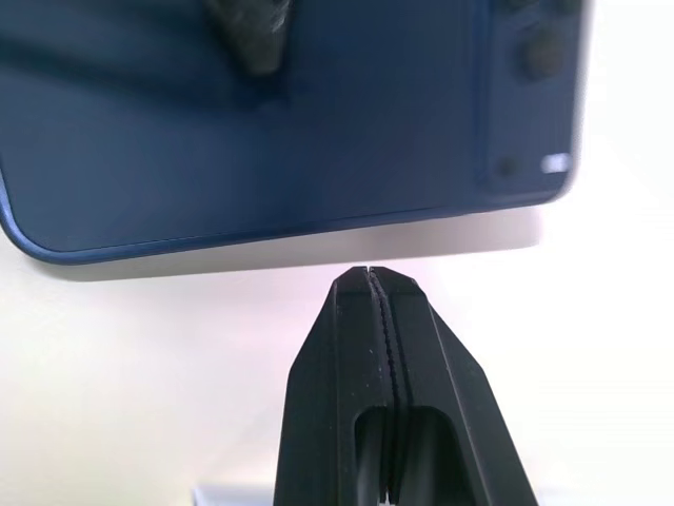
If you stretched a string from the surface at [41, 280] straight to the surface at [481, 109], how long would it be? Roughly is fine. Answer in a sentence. That's roughly 13 centimeters.
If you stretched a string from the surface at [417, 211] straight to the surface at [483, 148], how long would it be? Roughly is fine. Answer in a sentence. That's roughly 3 centimeters.
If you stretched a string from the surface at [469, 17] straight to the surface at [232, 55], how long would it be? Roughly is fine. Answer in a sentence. That's roughly 7 centimeters.
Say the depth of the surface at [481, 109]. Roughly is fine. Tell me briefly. About 13 centimeters.
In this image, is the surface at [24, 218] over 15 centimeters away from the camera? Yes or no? no
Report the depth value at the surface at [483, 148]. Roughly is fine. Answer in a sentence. Its depth is about 14 centimeters.
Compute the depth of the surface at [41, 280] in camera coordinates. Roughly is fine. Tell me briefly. Looks like 10 centimeters.
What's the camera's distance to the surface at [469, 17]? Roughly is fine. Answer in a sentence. I'd say 13 centimeters.
